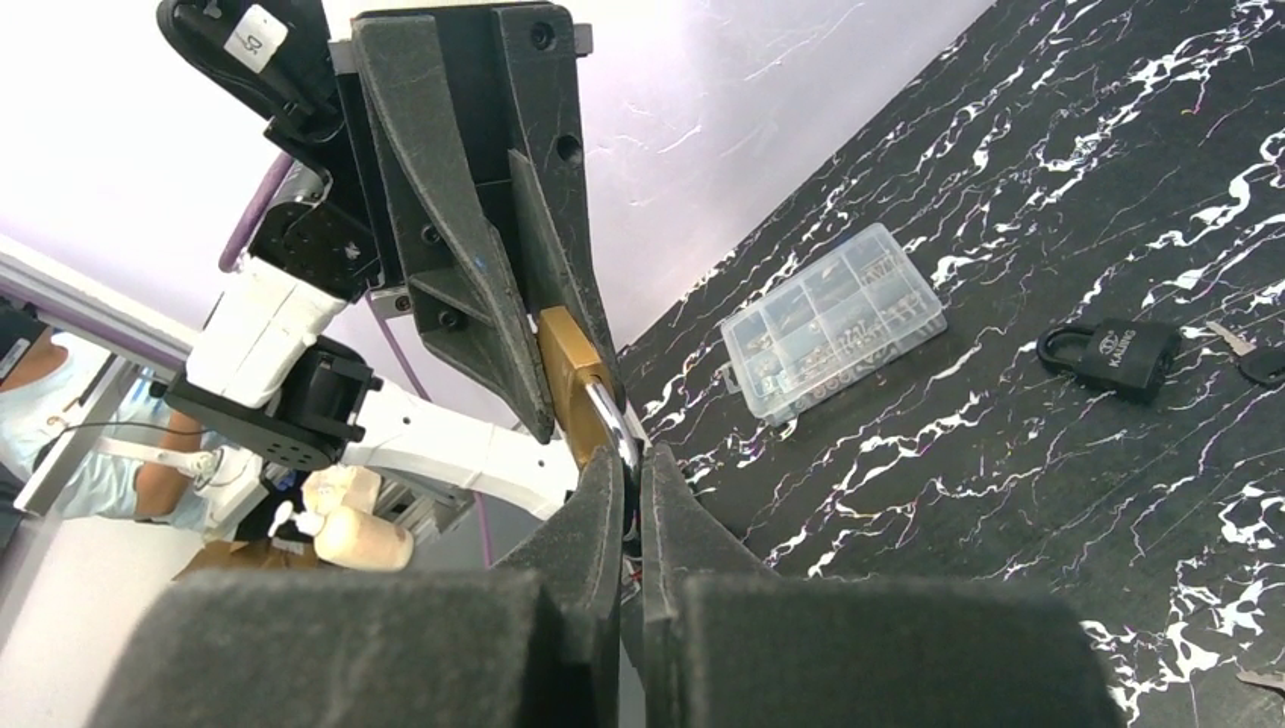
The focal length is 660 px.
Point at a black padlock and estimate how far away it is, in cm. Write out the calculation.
Pixel: (1122, 364)
Endpoints: (1094, 387), (1117, 318)
Apparent size = sqrt((1117 - 1094)^2 + (387 - 318)^2) = 73 px
True size: about 5.6 cm
Depth = focal length * true size / apparent size = 660 * 5.6 / 73 = 50.6 cm
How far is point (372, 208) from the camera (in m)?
0.217
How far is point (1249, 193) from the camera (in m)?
0.504
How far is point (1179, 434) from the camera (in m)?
0.455
